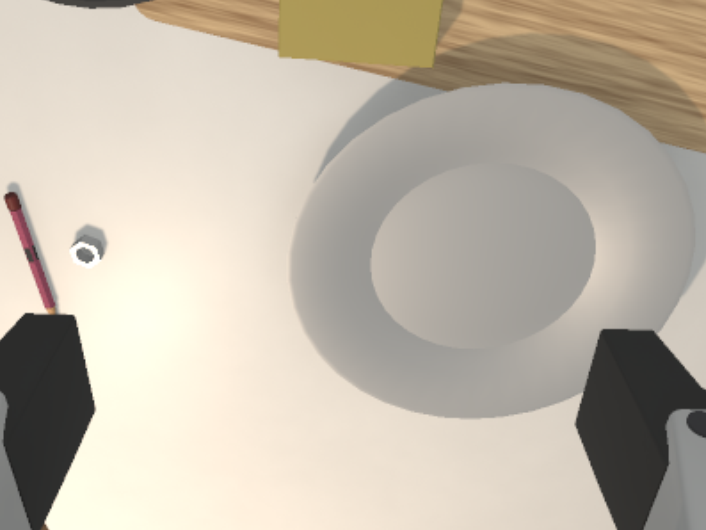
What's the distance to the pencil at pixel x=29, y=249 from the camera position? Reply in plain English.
About 40 centimetres.

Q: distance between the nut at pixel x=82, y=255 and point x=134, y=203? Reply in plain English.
Around 5 centimetres.

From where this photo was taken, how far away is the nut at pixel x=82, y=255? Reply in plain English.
It's about 41 centimetres away.

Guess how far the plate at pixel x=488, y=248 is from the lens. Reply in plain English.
It's about 40 centimetres away.

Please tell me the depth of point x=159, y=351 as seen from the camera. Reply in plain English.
It's 45 centimetres away.

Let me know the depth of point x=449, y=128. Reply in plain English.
Maybe 35 centimetres.

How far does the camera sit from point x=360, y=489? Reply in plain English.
53 centimetres from the camera.

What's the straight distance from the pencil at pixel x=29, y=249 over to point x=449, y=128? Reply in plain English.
It comes to 25 centimetres.

